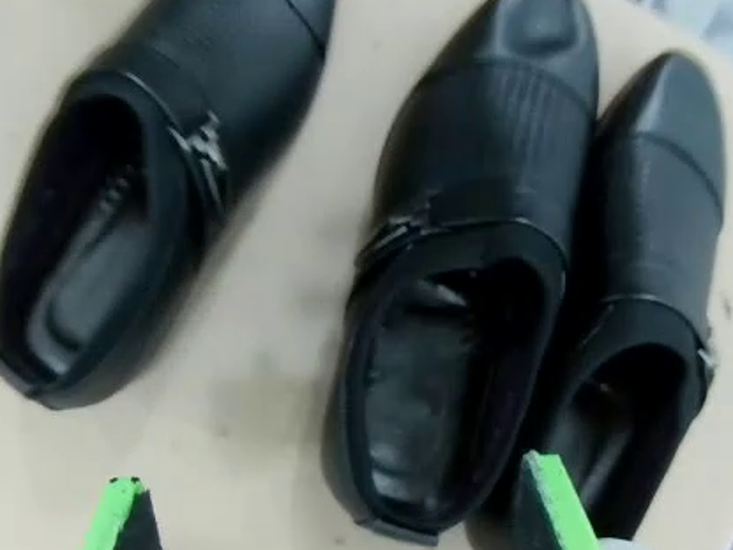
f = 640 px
the spot at (168,287) depth from viewpoint:
25 centimetres
farther object (the spot at (719,363) | the spot at (578,207)):
the spot at (719,363)
lens-to-spot at (87,175) distance:
26 centimetres
the spot at (256,197) distance from lens:
31 centimetres
the spot at (16,504) range from camera:
29 centimetres
camera depth of the spot at (15,356):
21 centimetres
true distance the spot at (256,197) to the spot at (16,504):
21 centimetres
